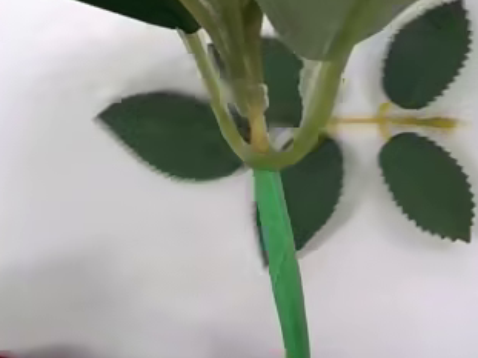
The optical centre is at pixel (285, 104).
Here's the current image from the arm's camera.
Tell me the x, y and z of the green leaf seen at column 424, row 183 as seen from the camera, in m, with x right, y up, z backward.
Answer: 0.051, -0.029, -0.222
